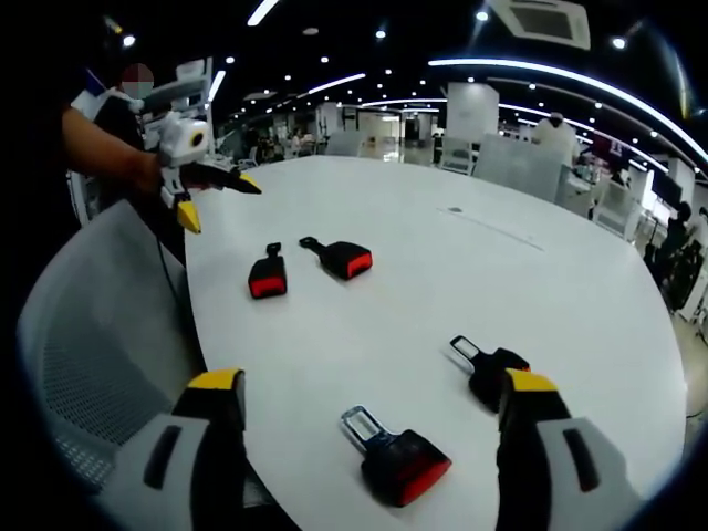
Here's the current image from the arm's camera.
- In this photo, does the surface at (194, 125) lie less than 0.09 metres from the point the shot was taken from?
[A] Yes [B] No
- B
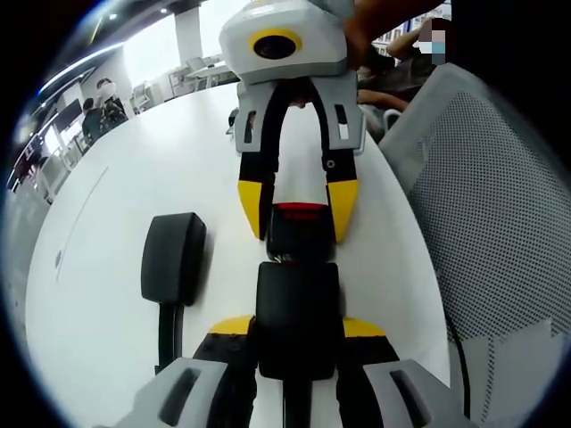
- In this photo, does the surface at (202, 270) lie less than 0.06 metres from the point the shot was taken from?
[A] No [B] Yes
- A
